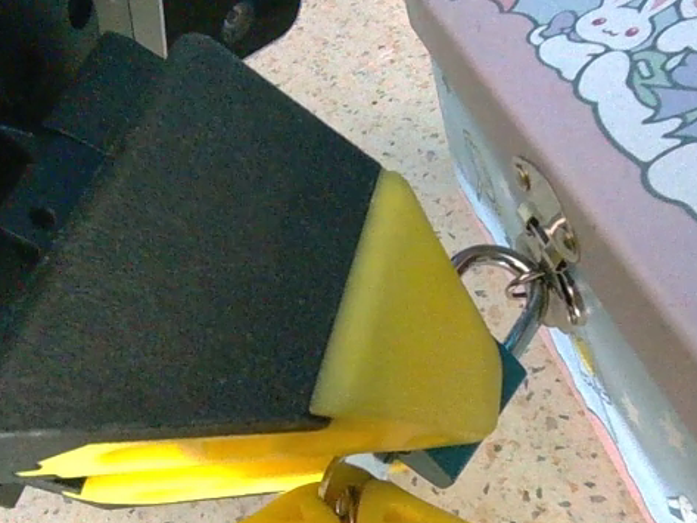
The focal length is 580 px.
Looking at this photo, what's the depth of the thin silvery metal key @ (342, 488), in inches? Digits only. 3.3
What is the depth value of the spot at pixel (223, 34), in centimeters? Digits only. 13.4
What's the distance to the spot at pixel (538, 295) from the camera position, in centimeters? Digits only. 11.1
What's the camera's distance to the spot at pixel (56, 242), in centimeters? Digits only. 6.2
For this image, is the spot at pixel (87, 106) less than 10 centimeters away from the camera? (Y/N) Y
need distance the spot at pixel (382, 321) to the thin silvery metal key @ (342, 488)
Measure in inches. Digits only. 1.3
